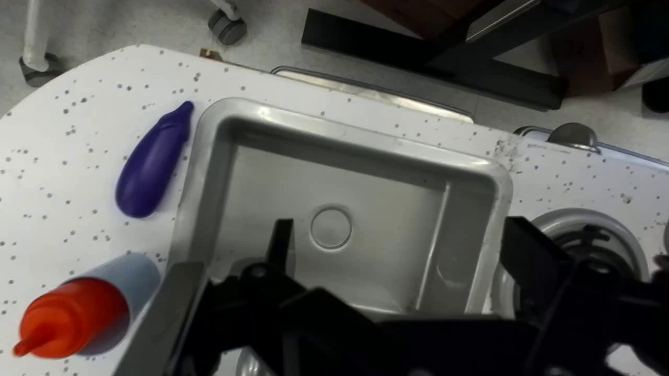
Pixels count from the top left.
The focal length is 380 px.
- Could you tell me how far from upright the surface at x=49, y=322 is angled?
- About 78 degrees.
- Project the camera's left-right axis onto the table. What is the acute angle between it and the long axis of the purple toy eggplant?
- About 66 degrees.
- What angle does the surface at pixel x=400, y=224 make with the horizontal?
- About 3 degrees.
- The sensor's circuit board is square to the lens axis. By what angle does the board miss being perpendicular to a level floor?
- About 81 degrees.
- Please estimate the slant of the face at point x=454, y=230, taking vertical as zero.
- About 20 degrees.
